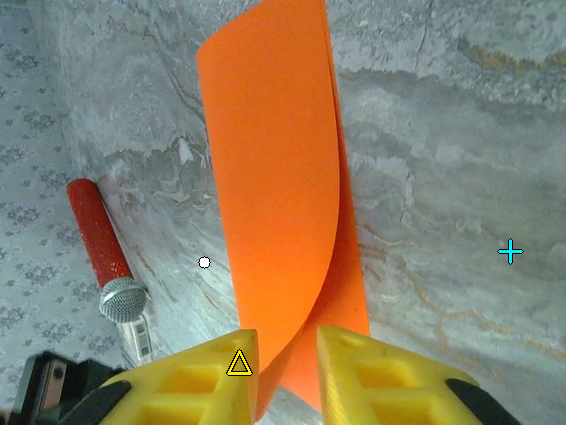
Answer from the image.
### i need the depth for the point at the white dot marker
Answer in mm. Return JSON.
{"value_mm": 258}

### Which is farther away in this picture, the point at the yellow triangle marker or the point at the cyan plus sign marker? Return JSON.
{"value": "point at the cyan plus sign marker"}

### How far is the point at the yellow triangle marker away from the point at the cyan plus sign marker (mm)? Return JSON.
{"value_mm": 76}

